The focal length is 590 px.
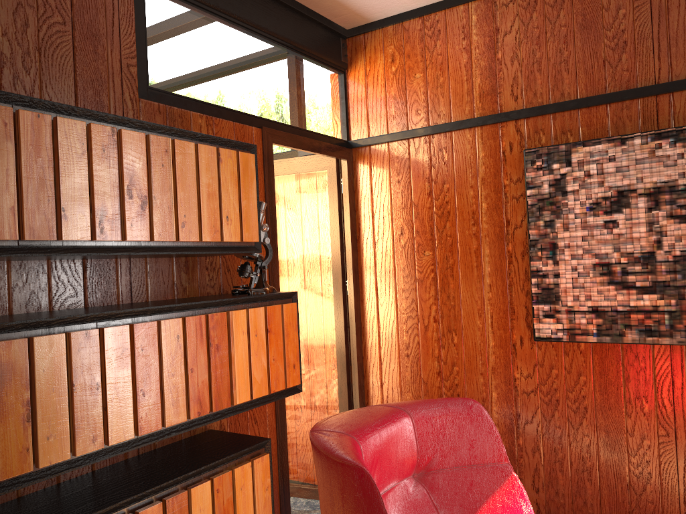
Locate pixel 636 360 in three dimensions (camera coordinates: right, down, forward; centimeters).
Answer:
(124, 44, 250)

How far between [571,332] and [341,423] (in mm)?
1632

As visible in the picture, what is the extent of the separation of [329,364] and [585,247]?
4.81 feet

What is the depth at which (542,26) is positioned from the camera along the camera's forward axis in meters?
2.69

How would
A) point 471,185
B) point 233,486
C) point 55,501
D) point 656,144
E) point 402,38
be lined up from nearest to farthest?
point 55,501 → point 233,486 → point 656,144 → point 471,185 → point 402,38

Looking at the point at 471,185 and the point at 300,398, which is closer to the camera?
the point at 471,185

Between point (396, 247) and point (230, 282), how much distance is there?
1.02 meters

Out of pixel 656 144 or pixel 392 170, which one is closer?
pixel 656 144

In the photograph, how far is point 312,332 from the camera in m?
3.31

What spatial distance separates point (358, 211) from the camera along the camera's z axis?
128 inches

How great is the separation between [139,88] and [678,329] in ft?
7.40

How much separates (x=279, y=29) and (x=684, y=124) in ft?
5.89

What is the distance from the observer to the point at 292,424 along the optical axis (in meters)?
3.36

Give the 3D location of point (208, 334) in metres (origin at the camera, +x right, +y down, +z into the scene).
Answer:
(-0.43, 0.24, 1.88)

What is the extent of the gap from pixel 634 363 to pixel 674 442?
13.6 inches

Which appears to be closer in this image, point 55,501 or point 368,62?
point 55,501

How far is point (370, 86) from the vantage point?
3.18m

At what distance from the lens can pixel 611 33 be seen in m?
2.53

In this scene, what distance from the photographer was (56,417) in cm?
144

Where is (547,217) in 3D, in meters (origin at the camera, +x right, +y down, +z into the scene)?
(0.90, -0.17, 2.62)

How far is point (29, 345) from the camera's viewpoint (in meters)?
1.42

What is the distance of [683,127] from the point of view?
2.34m

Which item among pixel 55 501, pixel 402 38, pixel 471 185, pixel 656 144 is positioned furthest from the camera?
pixel 402 38
